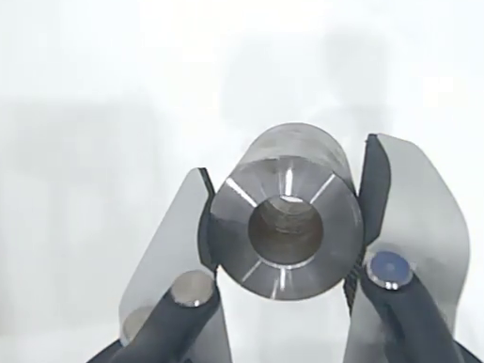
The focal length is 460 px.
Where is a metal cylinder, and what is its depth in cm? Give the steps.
Position in the image: (286, 226)
Edge pixels: (210, 211), (360, 211)
Apparent size = 360 - 210 = 150 px
True size ≈ 3.3 cm
Distance = focal length × true size / apparent size = 460 × 3.3 / 150 = 10.1 cm
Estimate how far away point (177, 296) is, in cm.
8.6
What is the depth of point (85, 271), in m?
0.206
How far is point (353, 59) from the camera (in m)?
0.174
